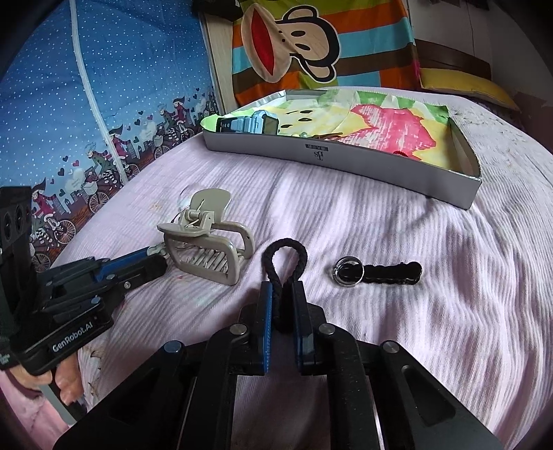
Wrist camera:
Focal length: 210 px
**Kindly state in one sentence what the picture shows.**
The picture shows dark robotic grippers close to several small items and a shallow, colourful tray on a bed with a pale cover.

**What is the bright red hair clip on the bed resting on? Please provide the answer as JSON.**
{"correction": "The hair clip is greyish beige, not bright red.", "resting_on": "the pale bed cover"}

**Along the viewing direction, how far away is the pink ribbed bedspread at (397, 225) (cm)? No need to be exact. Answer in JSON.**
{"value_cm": 15}

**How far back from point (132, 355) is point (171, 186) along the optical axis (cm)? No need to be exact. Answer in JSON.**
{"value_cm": 13}

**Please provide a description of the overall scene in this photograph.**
The photograph shows a bed with a pale, wrinkled cover, on which rest a claw-style hair clip, a black cord loop, a short black strap with a metal ring, and a shallow tray with a colourful interior. Dark gripper jaws extend from the bottom edge, and another dark device is held by a hand at the left. Colourful hanging fabrics, one of them bearing a cartoon monkey face, are visible in the background.

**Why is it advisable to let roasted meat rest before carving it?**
Resting allows the meat to retain more of its juices when it is carved.

